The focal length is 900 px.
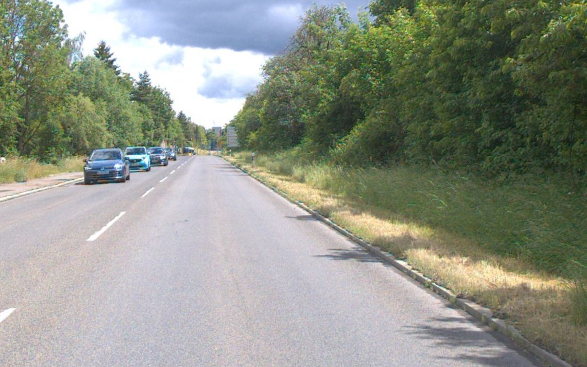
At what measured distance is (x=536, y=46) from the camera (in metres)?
12.8

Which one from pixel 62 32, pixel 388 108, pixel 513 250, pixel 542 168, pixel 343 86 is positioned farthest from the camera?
pixel 62 32

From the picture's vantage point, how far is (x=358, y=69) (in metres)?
40.5

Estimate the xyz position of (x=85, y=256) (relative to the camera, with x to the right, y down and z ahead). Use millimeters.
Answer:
(-2848, 964, 12275)

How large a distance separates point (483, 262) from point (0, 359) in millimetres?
6685

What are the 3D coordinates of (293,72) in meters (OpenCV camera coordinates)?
(0.03, -6.76, 57.57)

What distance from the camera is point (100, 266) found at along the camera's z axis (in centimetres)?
1131

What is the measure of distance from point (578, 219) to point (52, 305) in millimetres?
8685

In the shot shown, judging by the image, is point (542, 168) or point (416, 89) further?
point (416, 89)

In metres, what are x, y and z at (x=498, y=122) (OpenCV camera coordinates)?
(4.73, -1.34, 21.33)

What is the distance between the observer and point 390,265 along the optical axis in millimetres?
12001

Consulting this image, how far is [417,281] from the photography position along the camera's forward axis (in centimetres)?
1072

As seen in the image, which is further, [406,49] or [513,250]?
[406,49]

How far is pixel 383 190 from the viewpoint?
23965 mm

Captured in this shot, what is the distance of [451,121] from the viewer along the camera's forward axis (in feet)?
77.3

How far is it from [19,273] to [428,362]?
595 centimetres

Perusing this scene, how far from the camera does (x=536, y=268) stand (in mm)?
12427

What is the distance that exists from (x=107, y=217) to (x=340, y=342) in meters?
12.4

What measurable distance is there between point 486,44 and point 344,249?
26.7ft

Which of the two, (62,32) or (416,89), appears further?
(62,32)

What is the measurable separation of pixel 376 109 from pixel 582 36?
981 inches

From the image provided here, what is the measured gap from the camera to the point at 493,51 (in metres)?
20.9

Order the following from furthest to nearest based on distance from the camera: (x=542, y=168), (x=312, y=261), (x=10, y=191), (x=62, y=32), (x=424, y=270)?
1. (x=62, y=32)
2. (x=10, y=191)
3. (x=542, y=168)
4. (x=312, y=261)
5. (x=424, y=270)
